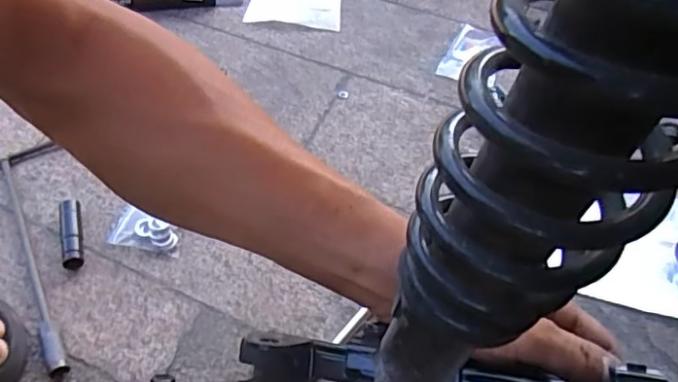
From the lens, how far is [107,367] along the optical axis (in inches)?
20.44

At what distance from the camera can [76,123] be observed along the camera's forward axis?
0.269 m

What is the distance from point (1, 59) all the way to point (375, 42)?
0.666 m

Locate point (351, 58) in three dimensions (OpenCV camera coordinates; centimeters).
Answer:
(1.7, -19.3, 83.0)

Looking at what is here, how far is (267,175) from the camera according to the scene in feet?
0.948

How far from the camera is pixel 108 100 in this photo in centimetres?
26.5

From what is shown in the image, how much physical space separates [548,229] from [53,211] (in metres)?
0.592

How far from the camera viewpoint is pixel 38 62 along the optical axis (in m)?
0.252

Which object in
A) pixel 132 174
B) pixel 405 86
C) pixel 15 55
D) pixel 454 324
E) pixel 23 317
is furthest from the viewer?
pixel 405 86

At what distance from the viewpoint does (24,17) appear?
0.242m

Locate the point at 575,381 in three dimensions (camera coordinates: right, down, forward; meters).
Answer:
(0.110, 0.088, 0.300)

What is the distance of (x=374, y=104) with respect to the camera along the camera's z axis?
780mm

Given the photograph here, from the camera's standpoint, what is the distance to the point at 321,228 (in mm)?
298

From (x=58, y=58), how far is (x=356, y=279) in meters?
0.185

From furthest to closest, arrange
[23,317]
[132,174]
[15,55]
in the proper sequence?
[23,317], [132,174], [15,55]

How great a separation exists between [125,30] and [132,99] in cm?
3.5

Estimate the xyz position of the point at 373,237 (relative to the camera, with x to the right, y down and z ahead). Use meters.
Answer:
(0.016, 0.023, 0.304)

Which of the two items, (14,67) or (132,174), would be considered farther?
(132,174)

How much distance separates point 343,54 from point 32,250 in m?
0.492

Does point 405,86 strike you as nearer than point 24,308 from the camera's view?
No

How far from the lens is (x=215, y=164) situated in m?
0.282

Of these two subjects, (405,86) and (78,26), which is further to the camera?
(405,86)

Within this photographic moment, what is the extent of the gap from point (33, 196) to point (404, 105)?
47.5cm
